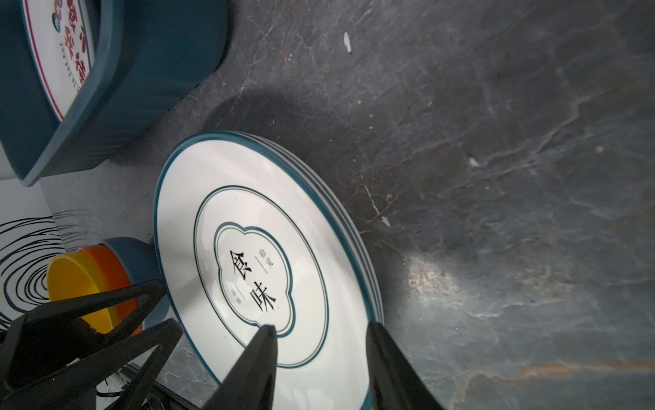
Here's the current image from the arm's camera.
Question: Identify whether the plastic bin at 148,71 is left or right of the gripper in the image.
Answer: Left, judging by the image.

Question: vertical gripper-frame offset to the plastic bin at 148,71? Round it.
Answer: Just 9 centimeters up.

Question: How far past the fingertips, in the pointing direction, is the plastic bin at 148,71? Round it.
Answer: That'd be 8 centimeters.

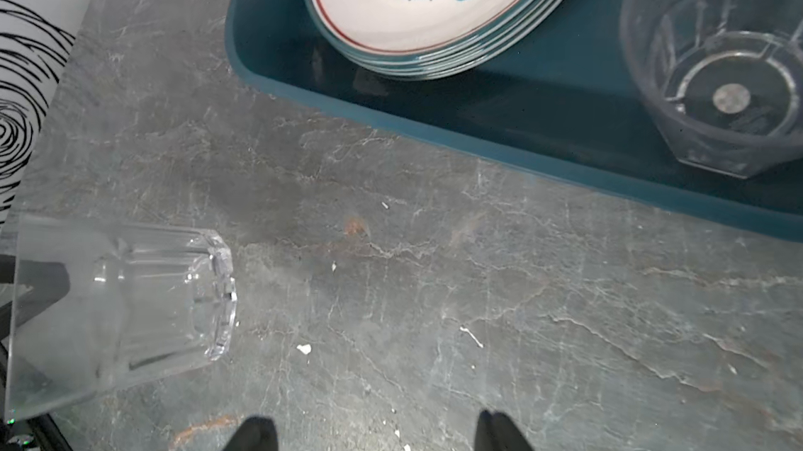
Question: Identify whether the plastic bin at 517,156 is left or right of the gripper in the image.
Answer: Right, judging by the image.

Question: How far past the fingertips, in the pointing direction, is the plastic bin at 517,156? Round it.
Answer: That'd be 11 centimeters.

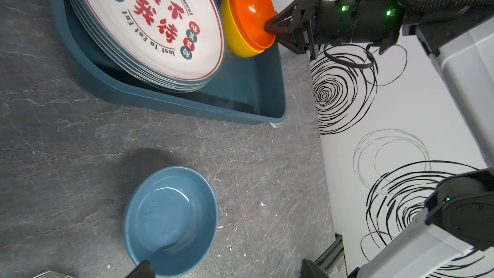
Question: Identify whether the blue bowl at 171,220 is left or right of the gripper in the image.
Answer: Left, judging by the image.

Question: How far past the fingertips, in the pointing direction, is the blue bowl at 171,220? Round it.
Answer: That'd be 13 centimeters.

